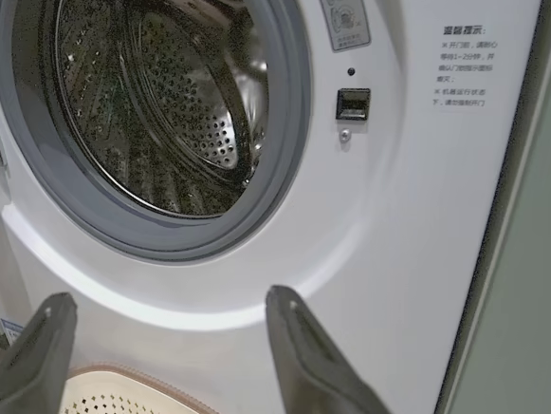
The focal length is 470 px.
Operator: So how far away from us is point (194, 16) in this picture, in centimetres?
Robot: 67 cm or so.
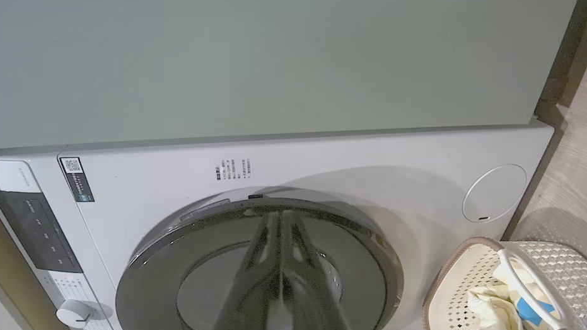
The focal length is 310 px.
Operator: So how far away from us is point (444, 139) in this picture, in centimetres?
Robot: 45 cm or so.
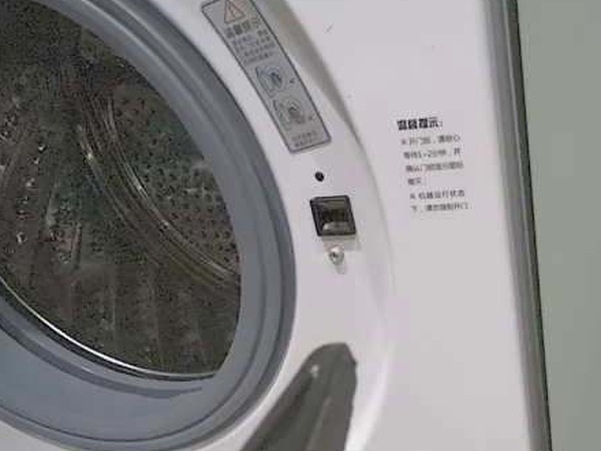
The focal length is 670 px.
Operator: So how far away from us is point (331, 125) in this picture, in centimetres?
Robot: 36 cm or so.
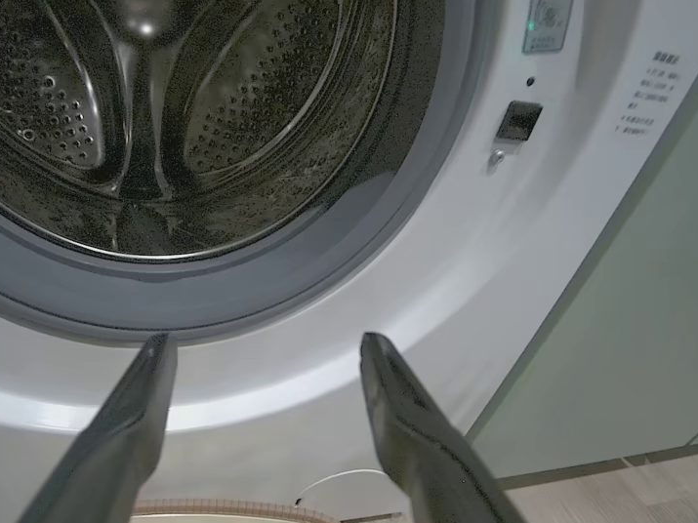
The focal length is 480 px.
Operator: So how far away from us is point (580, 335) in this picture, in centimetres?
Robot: 44 cm or so.
